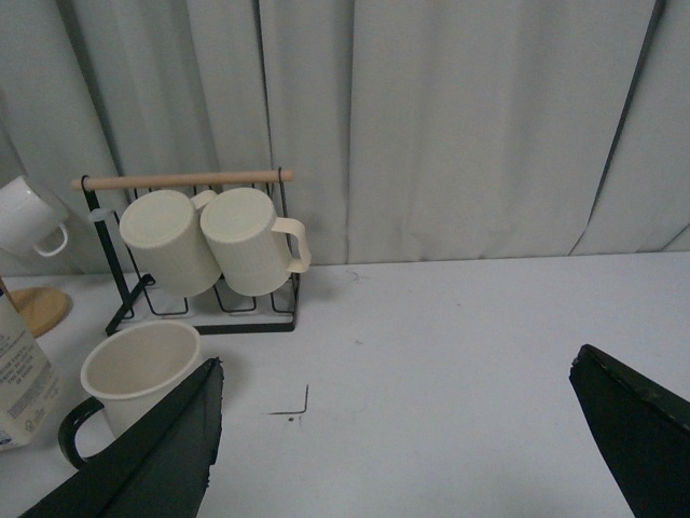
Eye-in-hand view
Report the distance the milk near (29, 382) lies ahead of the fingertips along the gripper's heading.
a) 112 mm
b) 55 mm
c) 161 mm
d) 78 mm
c
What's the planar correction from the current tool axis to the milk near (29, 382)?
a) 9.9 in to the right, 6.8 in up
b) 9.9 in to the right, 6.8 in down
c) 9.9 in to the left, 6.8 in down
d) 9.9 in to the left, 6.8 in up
c
